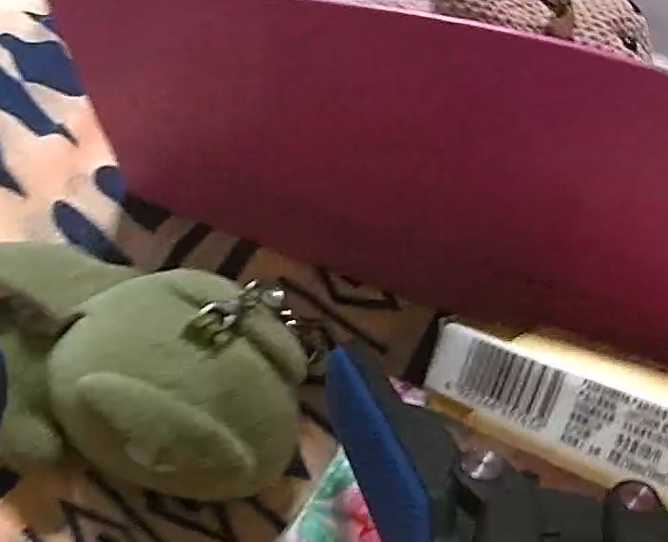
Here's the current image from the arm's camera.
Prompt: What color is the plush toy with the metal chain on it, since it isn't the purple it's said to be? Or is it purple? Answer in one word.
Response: Green

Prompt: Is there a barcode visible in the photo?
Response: Yes, on a white label.

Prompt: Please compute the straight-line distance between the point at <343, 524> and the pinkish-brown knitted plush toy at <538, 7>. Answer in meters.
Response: ~0.200 m

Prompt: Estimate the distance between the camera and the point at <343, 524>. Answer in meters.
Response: It's about 0.131 m away.

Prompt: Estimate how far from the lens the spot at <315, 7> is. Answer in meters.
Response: It's 0.124 m away.

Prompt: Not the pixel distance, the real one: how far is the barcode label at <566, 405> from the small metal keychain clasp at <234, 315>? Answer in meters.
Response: It's about 0.077 m.

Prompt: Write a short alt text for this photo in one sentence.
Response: A green plush toy with a metal chain lies on a patterned cloth beside a dark pink box and a package with a printed label.

